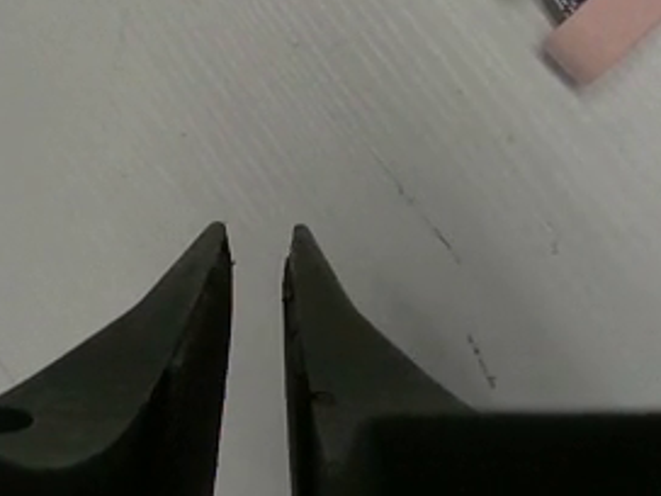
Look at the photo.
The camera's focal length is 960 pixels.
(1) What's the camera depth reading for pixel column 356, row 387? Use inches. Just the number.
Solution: 3.4
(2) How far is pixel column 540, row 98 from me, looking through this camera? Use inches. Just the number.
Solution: 10.1
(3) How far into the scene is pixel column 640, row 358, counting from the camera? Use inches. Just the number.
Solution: 10.4
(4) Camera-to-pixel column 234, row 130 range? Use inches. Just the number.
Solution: 11.1
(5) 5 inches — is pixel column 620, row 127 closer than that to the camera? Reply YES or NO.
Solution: NO.
